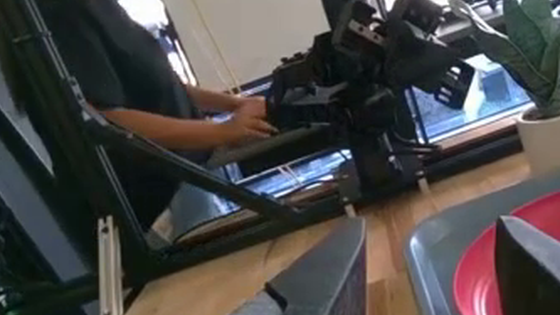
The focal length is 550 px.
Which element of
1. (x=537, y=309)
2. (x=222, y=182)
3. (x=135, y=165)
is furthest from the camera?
(x=135, y=165)

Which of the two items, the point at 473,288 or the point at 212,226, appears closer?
the point at 473,288

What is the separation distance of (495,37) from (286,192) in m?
0.469

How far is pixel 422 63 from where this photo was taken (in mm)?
553

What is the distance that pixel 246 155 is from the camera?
1.185 metres

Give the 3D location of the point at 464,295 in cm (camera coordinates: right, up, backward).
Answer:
(14.1, -10.6, -40.1)

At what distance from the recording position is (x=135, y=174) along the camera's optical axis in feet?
2.897

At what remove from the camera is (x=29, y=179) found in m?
3.128

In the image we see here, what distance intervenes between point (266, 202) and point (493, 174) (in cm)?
31.7

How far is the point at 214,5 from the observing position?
3.473 metres

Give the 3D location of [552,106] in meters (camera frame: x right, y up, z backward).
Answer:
(0.311, 0.058, -0.582)

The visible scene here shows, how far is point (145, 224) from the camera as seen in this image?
0.869 metres

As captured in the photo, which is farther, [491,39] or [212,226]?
[212,226]

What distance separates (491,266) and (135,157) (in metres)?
0.526

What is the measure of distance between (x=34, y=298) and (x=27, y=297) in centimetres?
2.0

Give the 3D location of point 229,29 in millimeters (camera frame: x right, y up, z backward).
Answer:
(-294, 789, -3482)

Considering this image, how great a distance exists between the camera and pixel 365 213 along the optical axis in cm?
74.0

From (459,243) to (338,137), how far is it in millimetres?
257

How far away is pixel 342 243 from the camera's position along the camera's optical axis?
0.297 feet

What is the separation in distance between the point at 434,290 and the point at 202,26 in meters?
3.237

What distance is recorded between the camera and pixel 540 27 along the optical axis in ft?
1.836

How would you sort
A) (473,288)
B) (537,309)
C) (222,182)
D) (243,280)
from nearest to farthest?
1. (537,309)
2. (473,288)
3. (243,280)
4. (222,182)

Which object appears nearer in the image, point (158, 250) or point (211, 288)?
point (211, 288)
